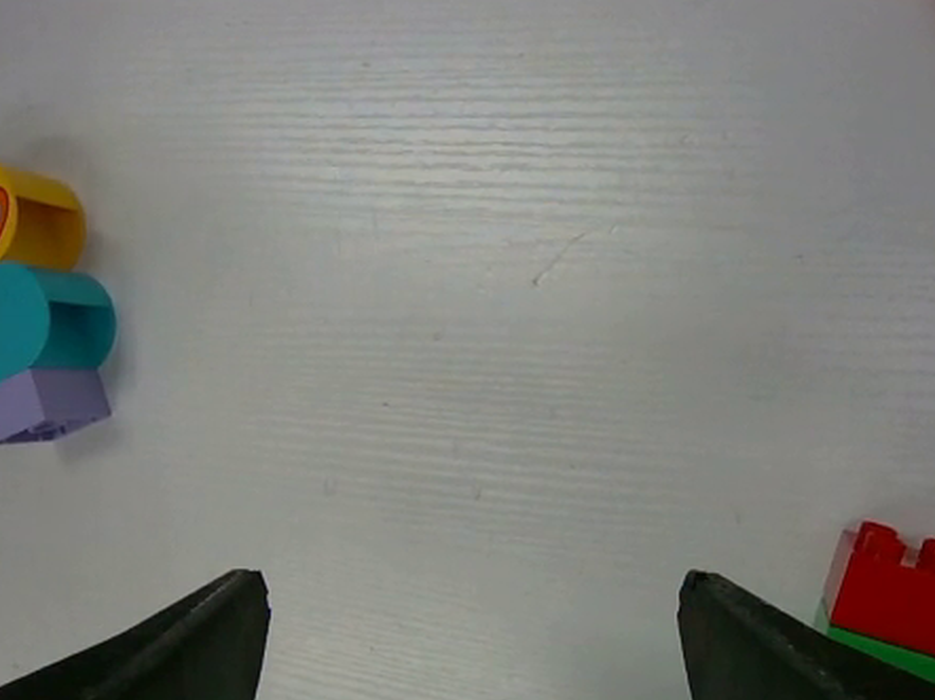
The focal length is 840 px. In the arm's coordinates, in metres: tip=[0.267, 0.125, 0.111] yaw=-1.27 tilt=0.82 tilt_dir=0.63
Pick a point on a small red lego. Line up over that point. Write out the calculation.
Small red lego: pixel (921, 601)
Where the gripper would land: (596, 509)
Offset right in the image ≈ 0.085 m
Offset up in the image ≈ -0.015 m
Image right, in the arm's axes = (cos(yaw), sin(yaw)) = (cos(-1.27), sin(-1.27)) = (0.296, -0.955)
Image up, in the arm's axes = (-sin(yaw), cos(yaw)) = (0.955, 0.296)
Move = offset right × image right + offset up × image up = 0.085 × (0.296, -0.955) + (-0.015) × (0.955, 0.296) = (0.011, -0.086) m
Target = tip + move = (0.267, 0.125) + (0.011, -0.086) = (0.278, 0.039) m
Length of the move = √(0.011² + (-0.086)²) = 0.087 m
Lined up already (within 0.02 m)? 0.087 ≥ 0.02, so no
